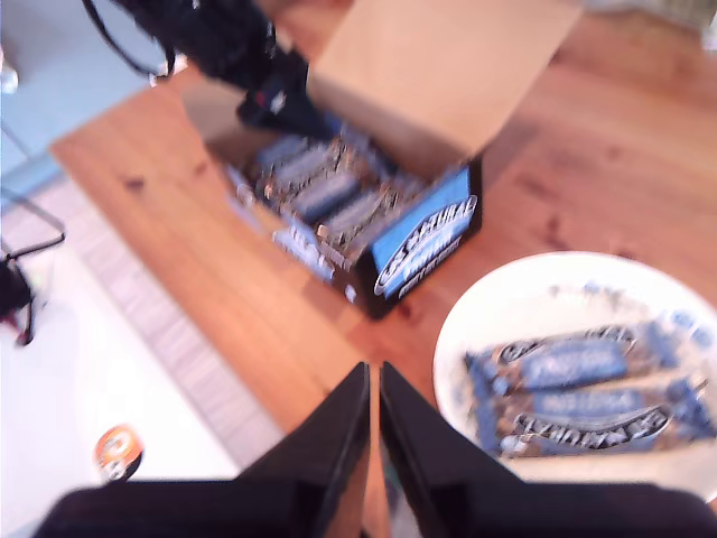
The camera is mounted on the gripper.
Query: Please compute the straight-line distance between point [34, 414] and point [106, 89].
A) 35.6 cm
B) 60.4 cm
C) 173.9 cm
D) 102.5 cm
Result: C
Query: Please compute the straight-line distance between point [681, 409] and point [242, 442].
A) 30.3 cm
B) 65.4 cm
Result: A
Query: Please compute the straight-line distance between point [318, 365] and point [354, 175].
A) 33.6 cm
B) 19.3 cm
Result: B
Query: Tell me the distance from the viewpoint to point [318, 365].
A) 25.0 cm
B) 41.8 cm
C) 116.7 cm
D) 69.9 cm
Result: B
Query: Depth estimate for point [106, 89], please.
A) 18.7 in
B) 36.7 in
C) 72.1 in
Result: C
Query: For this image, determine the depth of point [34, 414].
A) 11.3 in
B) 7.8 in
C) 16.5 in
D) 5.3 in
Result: C
